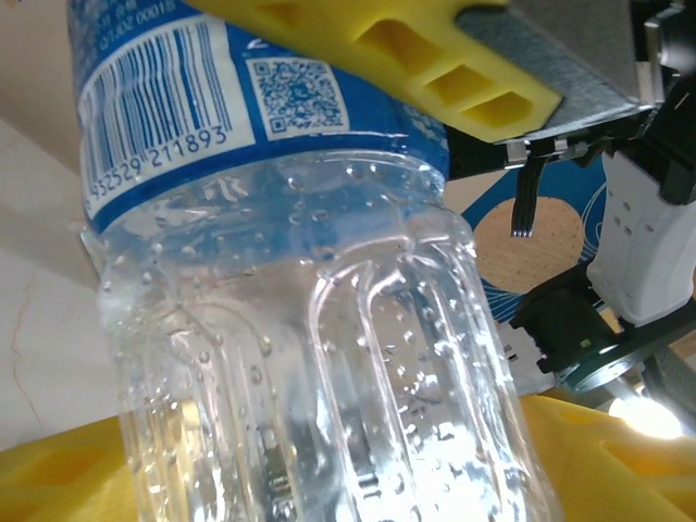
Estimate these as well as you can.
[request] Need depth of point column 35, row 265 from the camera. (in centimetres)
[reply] 47.7 cm.
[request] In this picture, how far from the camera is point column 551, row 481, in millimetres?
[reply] 75 mm.
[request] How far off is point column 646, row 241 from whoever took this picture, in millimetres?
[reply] 264 mm.
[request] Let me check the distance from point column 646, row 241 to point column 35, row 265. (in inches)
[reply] 22.8 in.
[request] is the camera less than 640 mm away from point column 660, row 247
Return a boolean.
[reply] True
